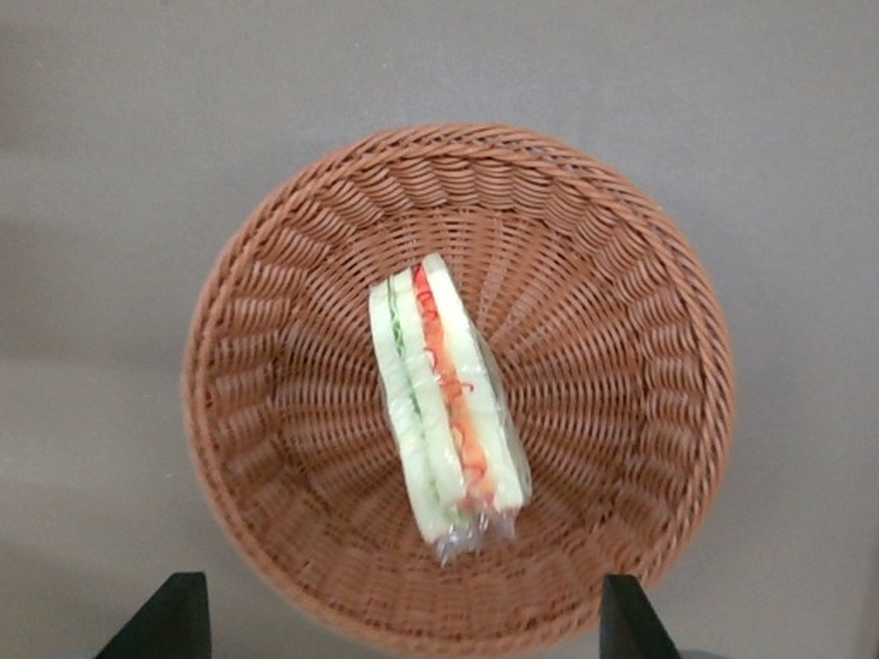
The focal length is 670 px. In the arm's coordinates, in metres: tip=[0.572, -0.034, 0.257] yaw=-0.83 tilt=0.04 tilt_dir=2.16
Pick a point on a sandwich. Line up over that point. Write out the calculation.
Sandwich: at (445, 416)
Where the gripper would land: (443, 441)
Error right in the picture ≈ 0.000 m
Error up in the picture ≈ 0.008 m
Picture right, in the arm's axes = (cos(yaw), sin(yaw)) = (cos(-0.83), sin(-0.83)) = (0.675, -0.738)
Picture up, in the arm's axes = (-sin(yaw), cos(yaw)) = (0.738, 0.675)
Move = error right * picture right + error up * picture up = 0.000 * (0.675, -0.738) + 0.008 * (0.738, 0.675) = (0.006, 0.005) m
Goal = tip + move = (0.572, -0.034) + (0.006, 0.005) = (0.578, -0.029) m
Distance to move = sqrt(0.006^2 + 0.005^2) = 0.008 m
Already lined up (within 0.02 m)? 0.008 < 0.02, so yes
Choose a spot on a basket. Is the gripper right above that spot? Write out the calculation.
Basket: at (275, 380)
Where the gripper would land: (443, 441)
Error right in the picture ≈ -0.108 m
Error up in the picture ≈ 0.009 m
Picture right, in the arm's axes = (cos(yaw), sin(yaw)) = (cos(-0.83), sin(-0.83)) = (0.675, -0.738)
Picture up, in the arm's axes = (-sin(yaw), cos(yaw)) = (0.738, 0.675)
Move = error right * picture right + error up * picture up = -0.108 * (0.675, -0.738) + 0.009 * (0.738, 0.675) = (-0.066, 0.086) m
Goal = tip + move = (0.572, -0.034) + (-0.066, 0.086) = (0.506, 0.052) m
Distance to move = sqrt((-0.066)^2 + 0.086^2) = 0.108 m
Lined up (within 0.02 m)? 0.108 >= 0.02, so no
